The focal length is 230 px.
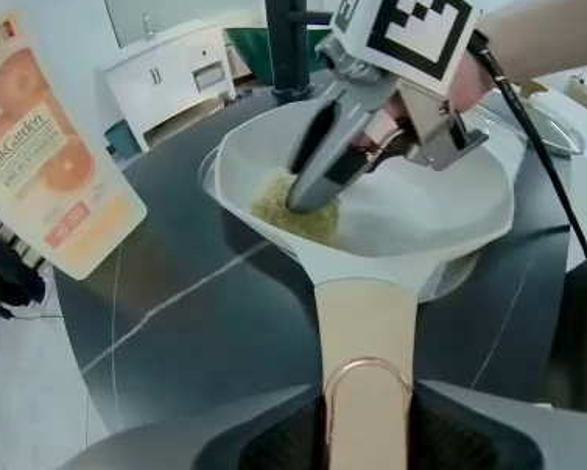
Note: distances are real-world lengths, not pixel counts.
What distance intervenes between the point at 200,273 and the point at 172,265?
0.030 meters

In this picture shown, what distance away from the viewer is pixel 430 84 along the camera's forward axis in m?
0.108

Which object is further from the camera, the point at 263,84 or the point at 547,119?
the point at 263,84

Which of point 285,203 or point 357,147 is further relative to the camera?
point 285,203

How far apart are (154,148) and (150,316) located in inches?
9.80

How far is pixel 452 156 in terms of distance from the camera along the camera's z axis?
157 millimetres

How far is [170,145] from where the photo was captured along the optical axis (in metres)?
0.313

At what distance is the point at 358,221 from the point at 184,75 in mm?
2299

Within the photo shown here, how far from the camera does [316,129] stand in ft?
0.627

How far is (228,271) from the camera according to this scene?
0.576ft

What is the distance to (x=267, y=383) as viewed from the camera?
12.4 cm

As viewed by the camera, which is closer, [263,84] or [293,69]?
[293,69]

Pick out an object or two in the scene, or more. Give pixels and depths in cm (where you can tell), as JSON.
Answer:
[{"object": "scrubber", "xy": [310, 227], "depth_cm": 19.3}, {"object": "handle", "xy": [363, 372]}]

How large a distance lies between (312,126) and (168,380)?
21.4 centimetres

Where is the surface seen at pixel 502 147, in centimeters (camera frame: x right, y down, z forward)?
(28.0, -13.6, 24.0)

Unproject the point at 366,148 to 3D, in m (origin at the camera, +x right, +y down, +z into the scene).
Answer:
(0.048, -0.061, 0.153)

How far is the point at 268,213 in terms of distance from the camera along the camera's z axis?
0.649ft

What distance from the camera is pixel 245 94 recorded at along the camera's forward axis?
1.922 metres
